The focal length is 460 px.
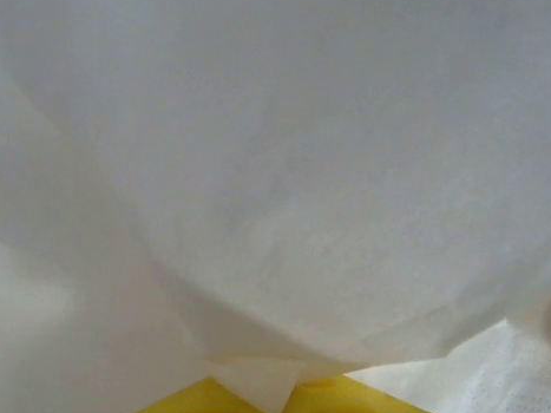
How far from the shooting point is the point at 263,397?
2.85 inches

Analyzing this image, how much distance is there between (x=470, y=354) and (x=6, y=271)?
95mm

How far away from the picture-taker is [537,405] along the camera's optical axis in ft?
0.287

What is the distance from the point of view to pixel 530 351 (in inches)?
3.41

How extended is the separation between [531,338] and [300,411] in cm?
4.8

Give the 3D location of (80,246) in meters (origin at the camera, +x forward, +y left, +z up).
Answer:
(0.094, 0.040, -0.008)

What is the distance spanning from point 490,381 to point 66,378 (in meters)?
0.085

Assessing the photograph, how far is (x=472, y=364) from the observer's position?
8.7 cm

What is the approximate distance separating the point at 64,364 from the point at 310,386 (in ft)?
0.178

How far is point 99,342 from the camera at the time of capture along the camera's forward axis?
0.316 feet

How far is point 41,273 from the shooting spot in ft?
0.317

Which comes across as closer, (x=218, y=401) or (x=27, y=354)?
(x=218, y=401)

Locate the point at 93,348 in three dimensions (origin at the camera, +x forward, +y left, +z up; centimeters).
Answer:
(9.6, 3.8, -3.0)

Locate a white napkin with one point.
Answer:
[292, 162]

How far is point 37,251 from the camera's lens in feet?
0.312

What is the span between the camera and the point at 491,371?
8.7cm
